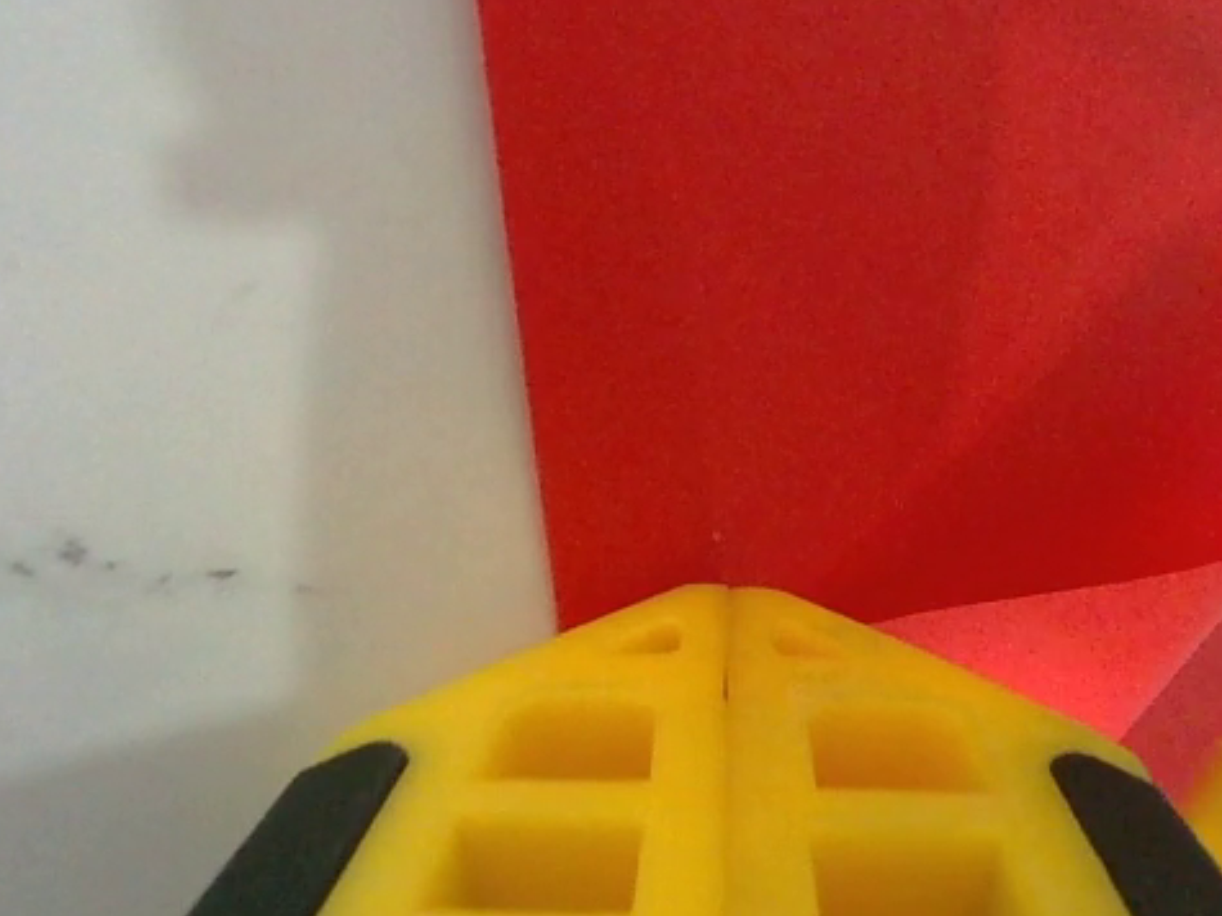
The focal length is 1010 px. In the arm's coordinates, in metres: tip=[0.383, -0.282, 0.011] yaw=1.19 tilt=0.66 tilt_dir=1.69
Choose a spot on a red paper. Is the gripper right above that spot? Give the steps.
Red paper: pixel (875, 155)
Going straight down, the gripper lands at: (727, 644)
Gap right in the image ≈ 0.015 m
Gap up in the image ≈ 0.046 m
Image right, in the arm's axes = (cos(yaw), sin(yaw)) = (cos(1.19), sin(1.19)) = (0.372, 0.928)
Image up, in the arm's axes = (-sin(yaw), cos(yaw)) = (-0.928, 0.372)
Move = gap right * image right + gap up * image up = 0.015 * (0.372, 0.928) + 0.046 * (-0.928, 0.372) = (-0.037, 0.031) m
Goal = tip + move = (0.383, -0.282) + (-0.037, 0.031) = (0.346, -0.251) m
Length of the move = sqrt((-0.037)^2 + 0.031^2) = 0.048 m
Lined up (within 0.02 m)? 0.048 >= 0.02, so no
